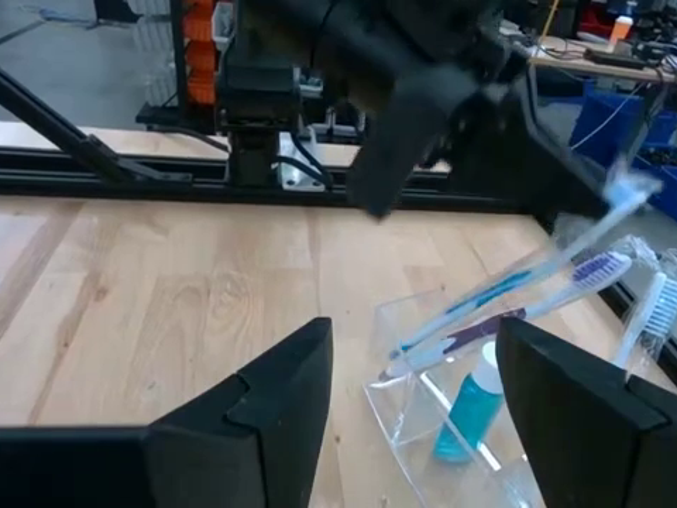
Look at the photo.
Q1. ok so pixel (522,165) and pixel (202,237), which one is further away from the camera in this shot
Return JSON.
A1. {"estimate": "pixel (202,237)"}

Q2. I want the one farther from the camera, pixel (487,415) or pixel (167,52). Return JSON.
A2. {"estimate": "pixel (167,52)"}

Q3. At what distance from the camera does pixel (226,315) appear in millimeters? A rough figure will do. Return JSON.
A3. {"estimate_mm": 387}

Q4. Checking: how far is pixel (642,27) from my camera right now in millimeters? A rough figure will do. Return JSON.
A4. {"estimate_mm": 2512}

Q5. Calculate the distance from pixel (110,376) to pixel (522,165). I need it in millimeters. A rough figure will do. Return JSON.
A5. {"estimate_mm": 300}

